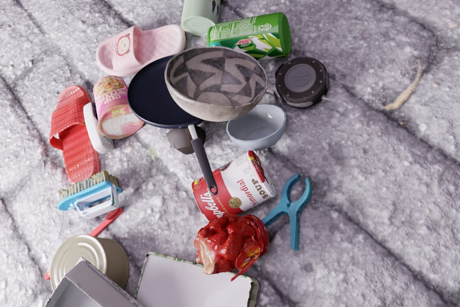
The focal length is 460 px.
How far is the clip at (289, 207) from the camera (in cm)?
77.0
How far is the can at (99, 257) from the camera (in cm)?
85.5
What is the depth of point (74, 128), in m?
0.975
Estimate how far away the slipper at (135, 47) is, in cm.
101.0
